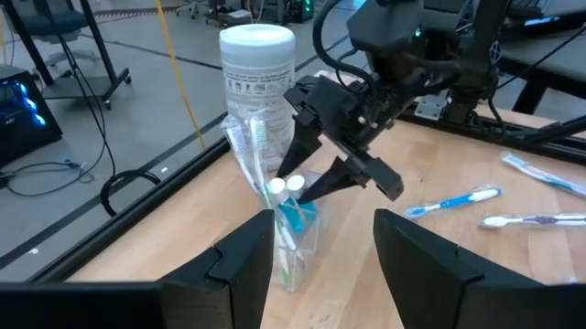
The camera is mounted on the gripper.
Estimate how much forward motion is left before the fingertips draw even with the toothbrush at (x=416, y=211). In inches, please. The toothbrush at (x=416, y=211) is 11.5 in ahead.
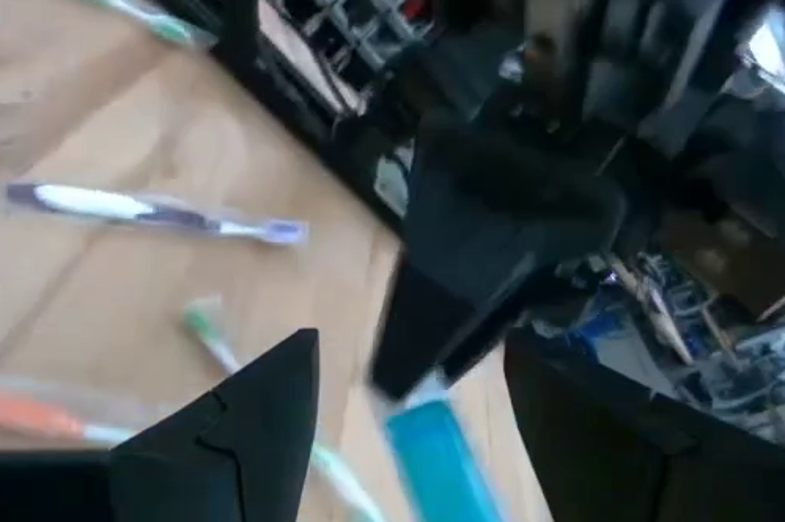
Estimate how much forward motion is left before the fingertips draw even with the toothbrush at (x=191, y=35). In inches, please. The toothbrush at (x=191, y=35) is 13.5 in ahead.
